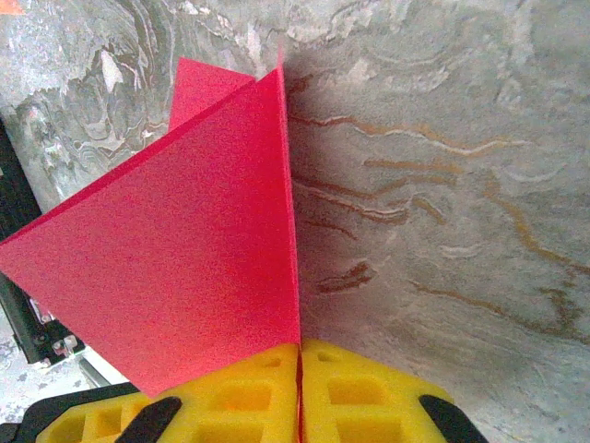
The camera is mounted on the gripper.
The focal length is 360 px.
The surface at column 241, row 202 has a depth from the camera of ten centimetres.
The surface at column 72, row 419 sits twelve centimetres from the camera.
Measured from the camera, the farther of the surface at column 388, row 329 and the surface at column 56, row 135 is the surface at column 56, row 135.
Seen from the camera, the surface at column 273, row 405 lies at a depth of six centimetres.
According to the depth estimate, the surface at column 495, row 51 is six centimetres from the camera.
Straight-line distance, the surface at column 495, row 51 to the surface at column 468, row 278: five centimetres.
